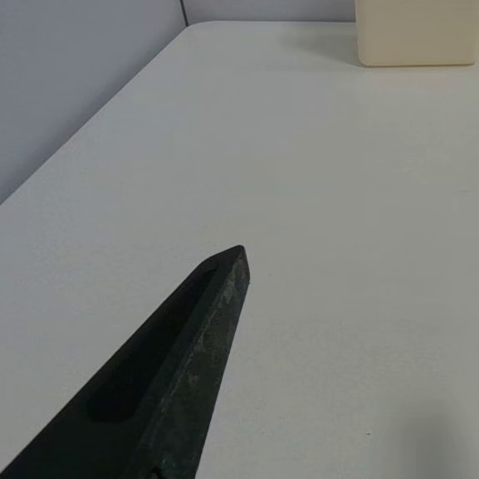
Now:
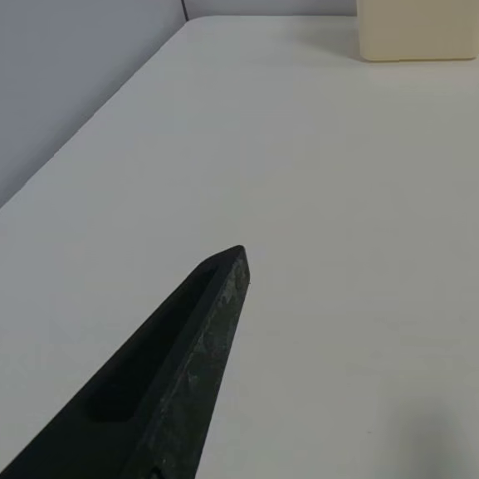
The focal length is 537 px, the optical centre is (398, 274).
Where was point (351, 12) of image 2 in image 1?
[350, 17]
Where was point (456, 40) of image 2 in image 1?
[454, 45]
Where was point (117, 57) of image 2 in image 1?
[116, 60]
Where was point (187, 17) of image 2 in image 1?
[187, 21]
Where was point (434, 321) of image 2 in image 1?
[432, 322]
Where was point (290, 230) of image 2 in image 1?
[288, 231]
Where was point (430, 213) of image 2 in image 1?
[428, 215]
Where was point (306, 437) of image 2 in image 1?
[303, 438]
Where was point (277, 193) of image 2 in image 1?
[275, 195]
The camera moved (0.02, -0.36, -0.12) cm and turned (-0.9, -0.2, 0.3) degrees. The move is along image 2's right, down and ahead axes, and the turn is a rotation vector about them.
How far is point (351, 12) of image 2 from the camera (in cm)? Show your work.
In image 1: (350, 17)
Lens distortion: small
With the camera's turn undone = (350, 17) rotated by (0.9, 0.2, -0.3) degrees = (350, 7)
Shift in y = 7 - 12 = -5 px, too small to triangulate
Depth ≈ 58.1 cm
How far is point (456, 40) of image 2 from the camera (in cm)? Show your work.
In image 1: (454, 45)
Lens distortion: small
With the camera's turn undone = (454, 45) rotated by (0.9, 0.2, -0.3) degrees = (455, 35)
Shift in y = 35 - 40 = -5 px, too small to triangulate
Depth ≈ 46.5 cm
